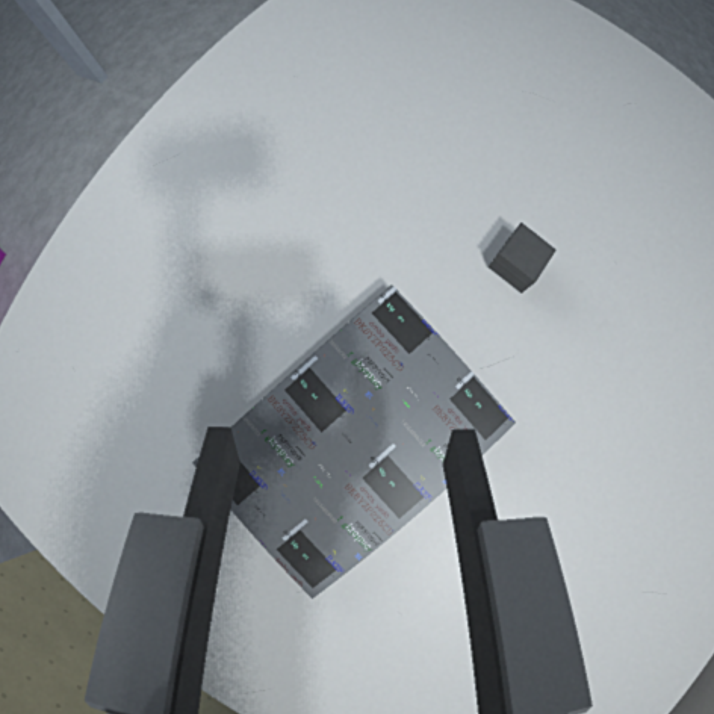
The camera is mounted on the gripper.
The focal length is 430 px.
### What's the camera's distance to the block at (522, 257)?
a. 6 cm
b. 26 cm
c. 12 cm
d. 56 cm
b

### Give the 3D distance separating point (614, 159) and the book at (356, 442).
a. 22 cm
b. 14 cm
c. 9 cm
d. 33 cm
d

### In this picture, how far from the camera is point (451, 377)?
a. 12 cm
b. 26 cm
b

### how far away is point (433, 70) from the camera in this shot
a. 32 cm
b. 87 cm
c. 53 cm
d. 19 cm
a

### how far the block at (522, 257) from point (277, 627)
a. 20 cm
b. 31 cm
b

### Which is farther from the spot the photo was taken from, point (614, 159) or point (462, 400)?
a. point (462, 400)
b. point (614, 159)
b

